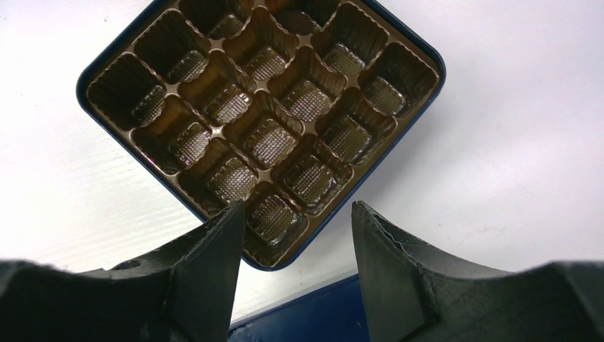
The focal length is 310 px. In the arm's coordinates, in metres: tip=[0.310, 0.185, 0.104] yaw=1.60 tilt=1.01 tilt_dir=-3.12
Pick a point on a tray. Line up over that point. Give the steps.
Tray: pixel (258, 95)
Spot straight below the gripper: (296, 207)
Gap right in the image ~ -0.026 m
Gap up in the image ~ 0.076 m
Image right, in the arm's axes = (cos(yaw), sin(yaw)) = (cos(1.60), sin(1.60)) = (-0.029, 1.000)
Image up, in the arm's axes = (-sin(yaw), cos(yaw)) = (-1.000, -0.029)
Move = gap right * image right + gap up * image up = -0.026 * (-0.029, 1.000) + 0.076 * (-1.000, -0.029) = (-0.075, -0.028) m
New position = tip + move = (0.310, 0.185) + (-0.075, -0.028) = (0.235, 0.157) m
Length of the move = sqrt((-0.075)**2 + (-0.028)**2) = 0.080 m
Lined up before moving (within 0.02 m)? 0.080 >= 0.02, so no
